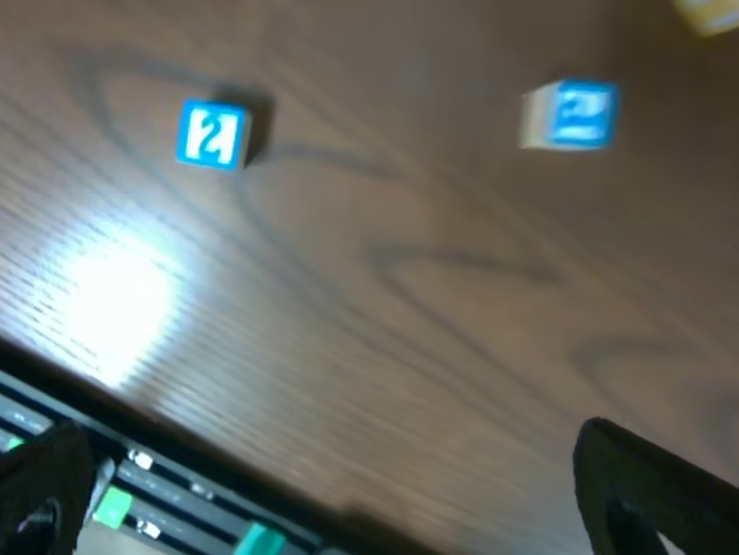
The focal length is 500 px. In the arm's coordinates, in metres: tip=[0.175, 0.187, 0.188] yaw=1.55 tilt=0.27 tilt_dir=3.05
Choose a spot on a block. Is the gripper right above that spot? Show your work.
Block: pixel (214, 122)
Spot straight below the gripper: (319, 280)
Gap right in the picture: about -0.052 m
Gap up in the picture: about 0.084 m
Picture right, in the arm's axes = (cos(yaw), sin(yaw)) = (cos(1.55), sin(1.55)) = (0.021, 1.000)
Picture up, in the arm's axes = (-sin(yaw), cos(yaw)) = (-1.000, 0.021)
Move = gap right * picture right + gap up * picture up = -0.052 * (0.021, 1.000) + 0.084 * (-1.000, 0.021) = (-0.085, -0.050) m
Goal = tip + move = (0.175, 0.187) + (-0.085, -0.050) = (0.090, 0.137) m
Length of the move = sqrt((-0.085)^2 + (-0.050)^2) = 0.099 m
Lined up (within 0.02 m)? 0.099 >= 0.02, so no
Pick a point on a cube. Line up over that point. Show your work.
Cube: pixel (570, 108)
Spot straight below the gripper: (319, 280)
Gap right in the picture: about 0.122 m
Gap up in the picture: about 0.093 m
Picture right, in the arm's axes = (cos(yaw), sin(yaw)) = (cos(1.55), sin(1.55)) = (0.021, 1.000)
Picture up, in the arm's axes = (-sin(yaw), cos(yaw)) = (-1.000, 0.021)
Move = gap right * picture right + gap up * picture up = 0.122 * (0.021, 1.000) + 0.093 * (-1.000, 0.021) = (-0.090, 0.124) m
Goal = tip + move = (0.175, 0.187) + (-0.090, 0.124) = (0.085, 0.311) m
Length of the move = sqrt((-0.090)^2 + 0.124^2) = 0.153 m
Lined up before the move (within 0.02 m)? 0.153 >= 0.02, so no
